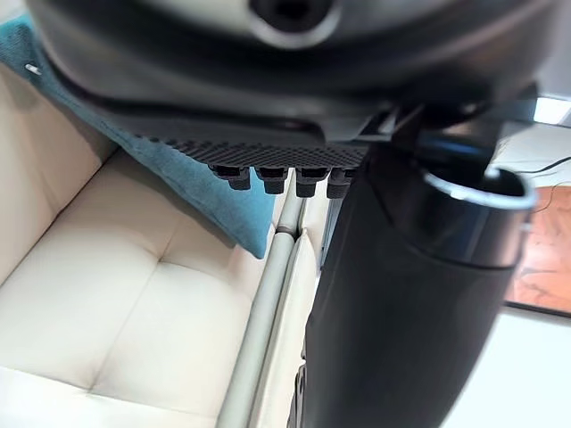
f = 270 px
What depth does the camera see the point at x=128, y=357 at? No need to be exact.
Around 14 inches.
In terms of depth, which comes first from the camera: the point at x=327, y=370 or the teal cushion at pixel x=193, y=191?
The point at x=327, y=370.
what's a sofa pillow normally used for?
it's normally used to support your back or head and make sitting more comfy.
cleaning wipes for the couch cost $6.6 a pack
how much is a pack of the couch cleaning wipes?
a pack of the wipes costs $6.6.
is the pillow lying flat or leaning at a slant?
leaning at a slant
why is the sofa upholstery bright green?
it isn't green, the upholstery is a cream or off-white color.
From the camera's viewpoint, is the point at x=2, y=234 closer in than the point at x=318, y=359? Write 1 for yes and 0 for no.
0
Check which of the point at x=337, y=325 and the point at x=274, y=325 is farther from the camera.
The point at x=274, y=325.
